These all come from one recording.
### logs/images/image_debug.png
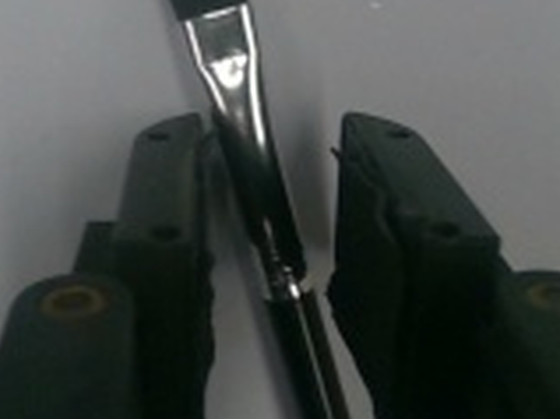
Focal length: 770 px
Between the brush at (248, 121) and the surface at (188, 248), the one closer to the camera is the surface at (188, 248).
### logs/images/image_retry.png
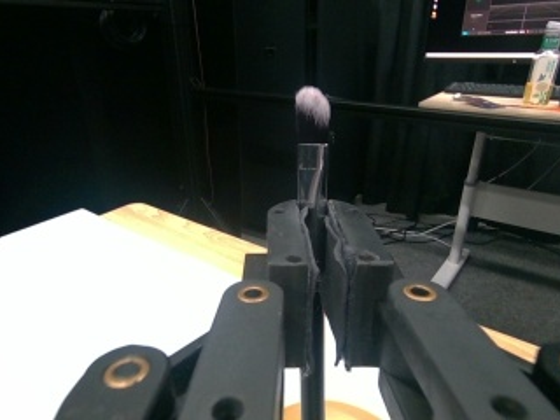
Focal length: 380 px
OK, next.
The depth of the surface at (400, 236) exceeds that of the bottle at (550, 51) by 0.85 metres.
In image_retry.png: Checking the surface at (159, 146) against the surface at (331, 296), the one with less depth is the surface at (331, 296).
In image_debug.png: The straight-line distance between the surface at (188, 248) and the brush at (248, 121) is 0.03 metres.
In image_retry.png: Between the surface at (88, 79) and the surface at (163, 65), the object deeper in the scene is the surface at (163, 65).
